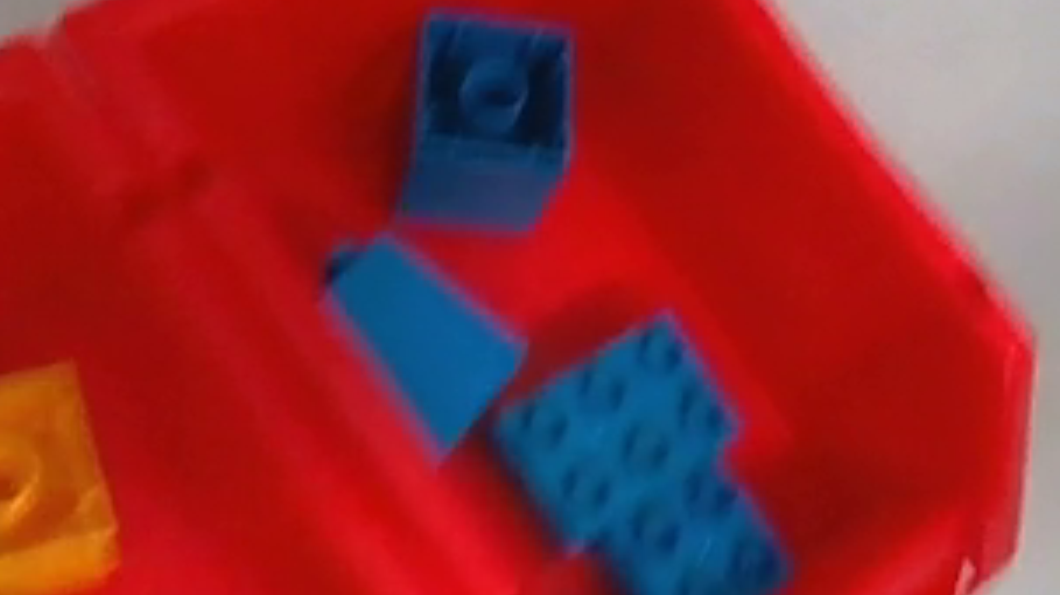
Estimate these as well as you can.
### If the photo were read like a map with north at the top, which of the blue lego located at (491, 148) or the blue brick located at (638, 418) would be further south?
The blue brick.

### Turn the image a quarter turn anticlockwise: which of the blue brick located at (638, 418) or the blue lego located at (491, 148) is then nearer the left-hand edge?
The blue lego.

